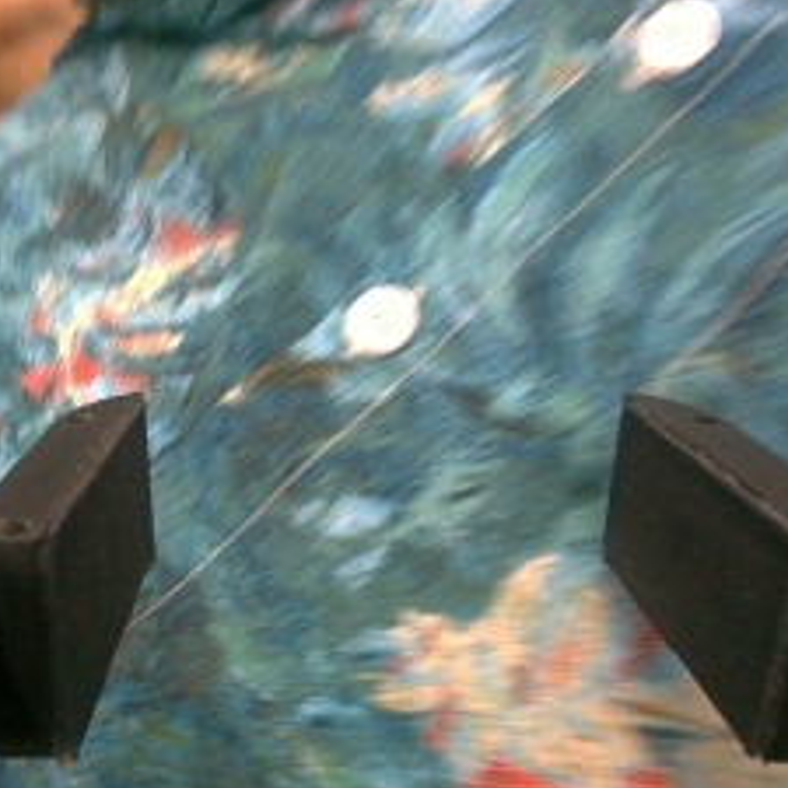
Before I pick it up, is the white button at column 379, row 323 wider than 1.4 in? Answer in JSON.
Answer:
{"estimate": false}
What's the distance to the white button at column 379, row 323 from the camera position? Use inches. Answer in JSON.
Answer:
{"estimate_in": 5.6}
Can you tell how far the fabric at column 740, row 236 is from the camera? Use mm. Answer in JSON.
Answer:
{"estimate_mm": 124}
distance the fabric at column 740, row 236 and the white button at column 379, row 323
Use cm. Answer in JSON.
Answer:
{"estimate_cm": 6.2}
